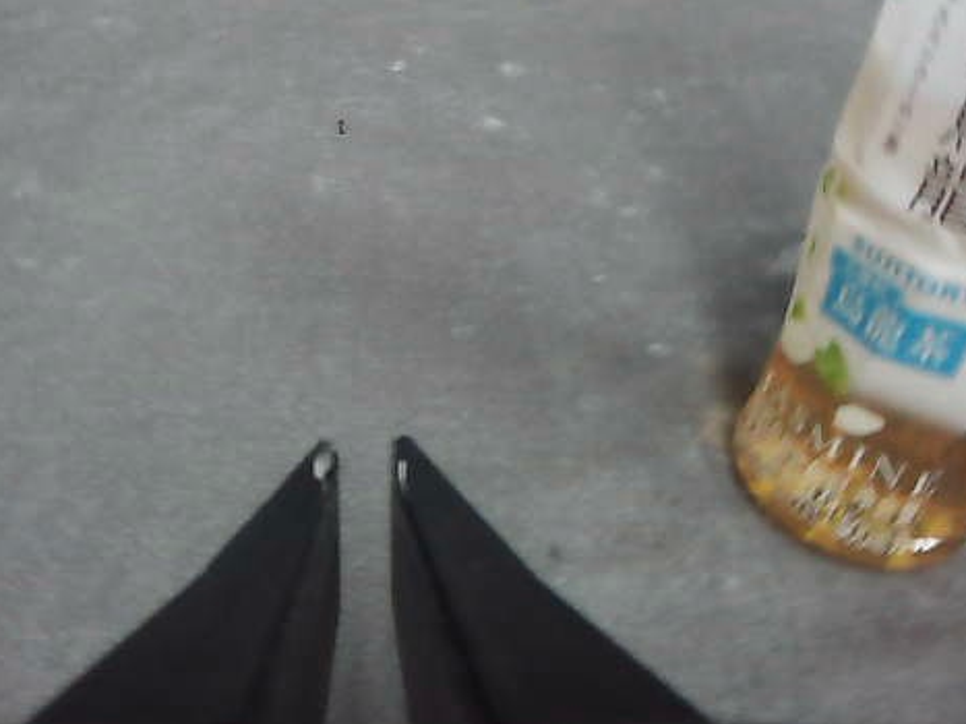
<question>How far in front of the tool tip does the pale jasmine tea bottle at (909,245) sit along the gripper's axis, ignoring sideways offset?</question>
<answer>87 mm in the pointing direction.</answer>
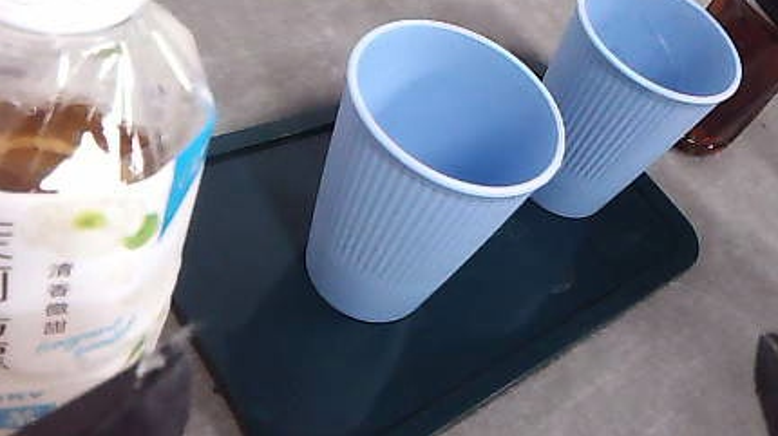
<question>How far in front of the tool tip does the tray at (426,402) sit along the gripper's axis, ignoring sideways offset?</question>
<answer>173 mm in the pointing direction.</answer>
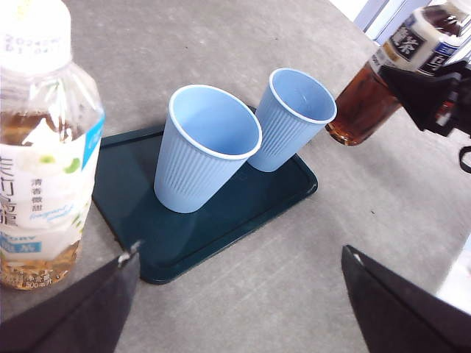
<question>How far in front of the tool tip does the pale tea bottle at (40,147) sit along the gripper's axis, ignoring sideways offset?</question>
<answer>31 mm in the pointing direction.</answer>
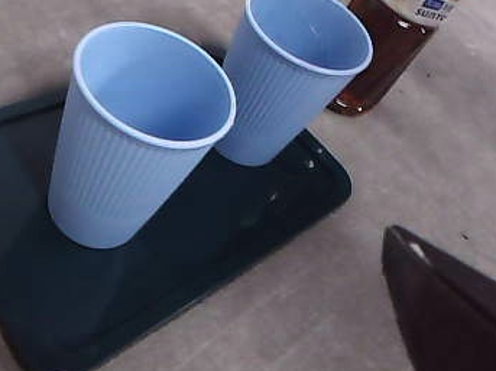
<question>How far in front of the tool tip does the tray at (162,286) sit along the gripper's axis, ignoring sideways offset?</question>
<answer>198 mm in the pointing direction.</answer>
